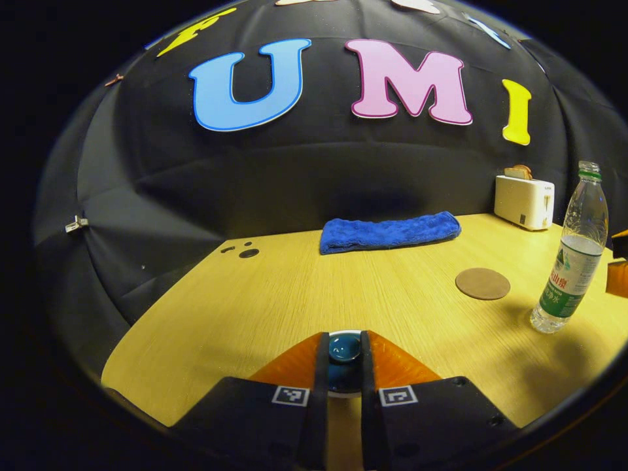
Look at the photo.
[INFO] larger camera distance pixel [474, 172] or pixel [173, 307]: pixel [474, 172]
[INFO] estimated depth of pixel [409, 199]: 20.4 inches
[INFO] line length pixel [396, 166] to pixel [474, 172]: 10.3 inches
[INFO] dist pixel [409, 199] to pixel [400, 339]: 17.5 inches
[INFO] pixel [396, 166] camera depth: 18.6 inches
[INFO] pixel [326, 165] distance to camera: 19.0 inches
